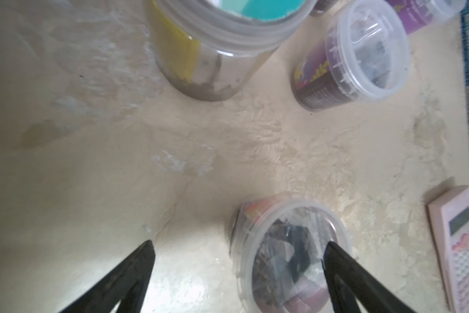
[request] What's the distance from the claw tips to the small seed tub located at [288, 252]?
[reply] ~27 millimetres
